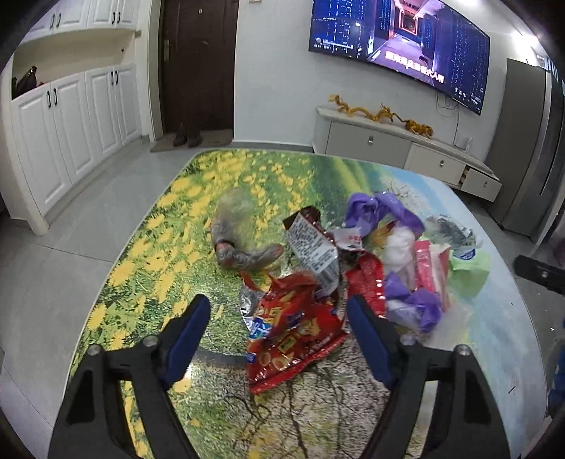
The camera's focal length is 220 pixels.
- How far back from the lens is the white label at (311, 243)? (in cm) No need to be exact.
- 19 centimeters.
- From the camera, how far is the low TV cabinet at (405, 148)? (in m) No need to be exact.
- 1.18 meters.
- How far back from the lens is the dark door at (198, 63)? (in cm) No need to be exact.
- 150 centimeters.
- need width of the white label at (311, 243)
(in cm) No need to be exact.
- 3 centimeters.
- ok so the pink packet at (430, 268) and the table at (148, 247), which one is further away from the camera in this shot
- The table.
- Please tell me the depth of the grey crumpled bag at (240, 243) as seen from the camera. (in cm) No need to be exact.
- 20 centimeters.
